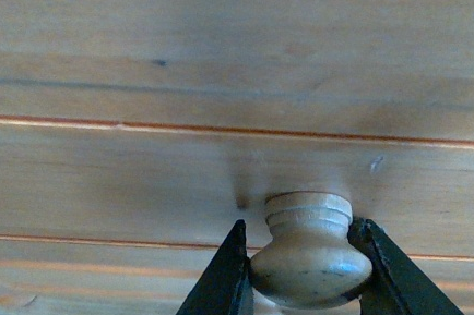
Query: Is the round wooden drawer knob less than 35 millimeters from the gripper's fingertips? Return a boolean.
Result: True
